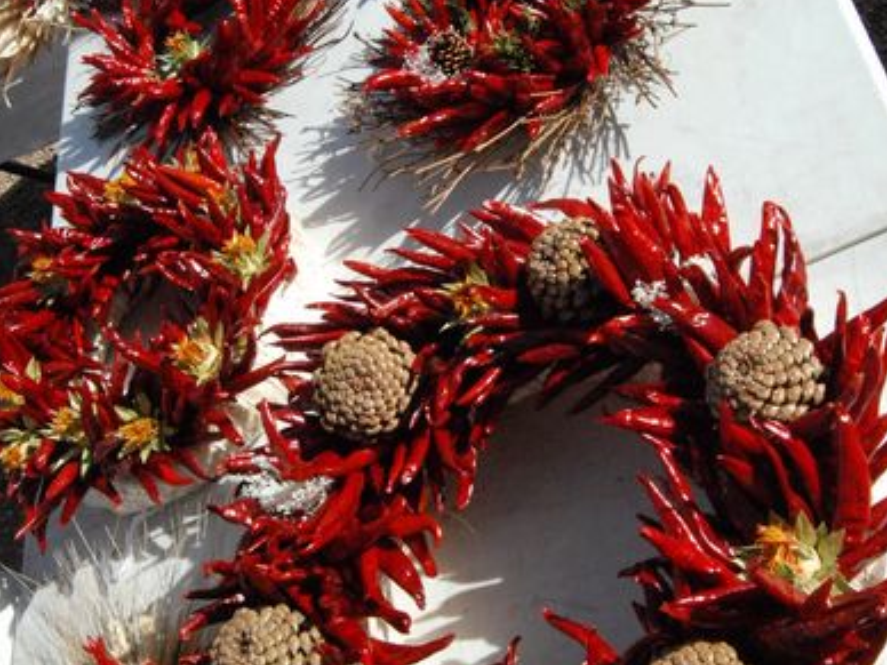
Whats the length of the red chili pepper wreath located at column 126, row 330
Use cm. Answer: 29.5 cm
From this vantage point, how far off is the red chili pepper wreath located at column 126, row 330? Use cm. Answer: 131.9 cm
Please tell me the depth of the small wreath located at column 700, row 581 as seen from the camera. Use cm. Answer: 91.3 cm
